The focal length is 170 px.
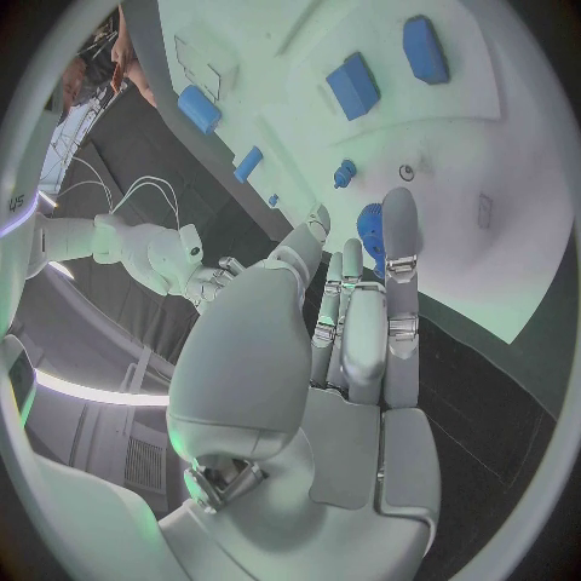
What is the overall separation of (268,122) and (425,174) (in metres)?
0.151

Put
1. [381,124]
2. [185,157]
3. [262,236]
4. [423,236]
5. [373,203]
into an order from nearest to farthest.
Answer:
[381,124] < [423,236] < [373,203] < [185,157] < [262,236]

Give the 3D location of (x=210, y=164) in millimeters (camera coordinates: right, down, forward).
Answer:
(-273, -337, 433)

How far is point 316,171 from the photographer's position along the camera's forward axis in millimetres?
156

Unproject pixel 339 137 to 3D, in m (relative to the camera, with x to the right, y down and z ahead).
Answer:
(0.034, -0.091, 0.096)

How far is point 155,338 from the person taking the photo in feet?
3.645

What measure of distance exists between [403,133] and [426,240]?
77 millimetres

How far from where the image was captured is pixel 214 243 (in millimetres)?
1044

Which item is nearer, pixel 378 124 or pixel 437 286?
pixel 378 124

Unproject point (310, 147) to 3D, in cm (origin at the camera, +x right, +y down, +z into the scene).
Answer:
(1.7, -10.9, 12.9)

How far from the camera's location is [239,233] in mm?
1137

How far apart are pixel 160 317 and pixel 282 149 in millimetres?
1494

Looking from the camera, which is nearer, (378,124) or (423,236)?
(378,124)

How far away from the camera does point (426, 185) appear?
0.077 meters

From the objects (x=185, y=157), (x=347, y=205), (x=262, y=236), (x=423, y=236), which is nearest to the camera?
(x=423, y=236)

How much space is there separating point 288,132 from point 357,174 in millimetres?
75

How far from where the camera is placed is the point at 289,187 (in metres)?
0.203

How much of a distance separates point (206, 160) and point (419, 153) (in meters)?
0.578

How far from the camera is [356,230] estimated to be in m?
0.195

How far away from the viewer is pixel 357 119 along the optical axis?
0.244 feet

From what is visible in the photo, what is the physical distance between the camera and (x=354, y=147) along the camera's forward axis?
10.0cm

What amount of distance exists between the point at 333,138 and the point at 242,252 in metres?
1.191

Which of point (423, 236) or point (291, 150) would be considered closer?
point (423, 236)
